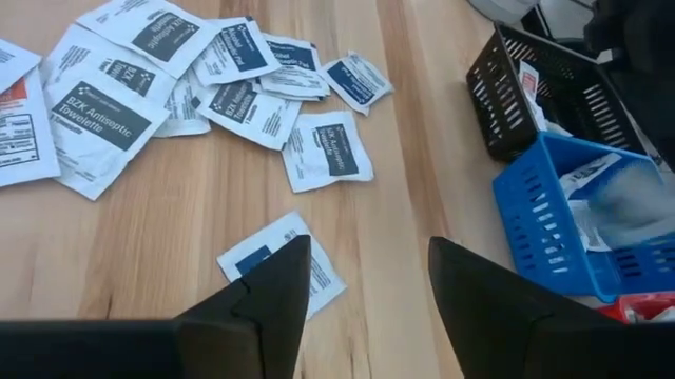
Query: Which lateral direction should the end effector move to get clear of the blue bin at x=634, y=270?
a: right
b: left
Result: b
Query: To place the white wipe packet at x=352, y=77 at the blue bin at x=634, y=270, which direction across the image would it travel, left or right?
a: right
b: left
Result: a
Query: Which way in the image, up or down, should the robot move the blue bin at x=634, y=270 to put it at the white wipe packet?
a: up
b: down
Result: a
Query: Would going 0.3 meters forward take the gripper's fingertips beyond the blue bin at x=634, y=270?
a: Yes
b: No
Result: a
